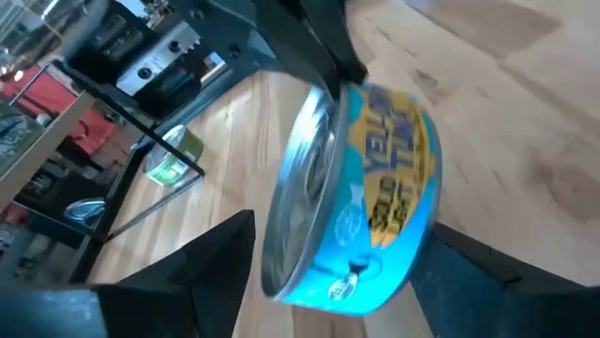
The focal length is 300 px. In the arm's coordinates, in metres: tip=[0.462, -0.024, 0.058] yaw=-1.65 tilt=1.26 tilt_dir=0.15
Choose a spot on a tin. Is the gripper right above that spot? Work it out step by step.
Tin: pixel (356, 197)
Going straight down, the gripper lands at: (407, 296)
Gap right in the image ~ 0.020 m, after correcting for the viewing angle (in raw pixels, the point is left of the landing spot)
Gap up in the image ~ -0.013 m, after correcting for the viewing angle (in raw pixels, the point is above the landing spot)
Image right, in the arm's axes = (cos(yaw), sin(yaw)) = (cos(-1.65), sin(-1.65)) = (-0.079, -0.997)
Image up, in the arm's axes = (-sin(yaw), cos(yaw)) = (0.997, -0.079)
Move = gap right * image right + gap up * image up = 0.020 * (-0.079, -0.997) + (-0.013) * (0.997, -0.079) = (-0.015, -0.019) m
Target = tip + move = (0.462, -0.024) + (-0.015, -0.019) = (0.447, -0.043) m
Length of the move = sqrt((-0.015)**2 + (-0.019)**2) = 0.024 m
Lined up (within 0.02 m)? 0.024 >= 0.02, so no
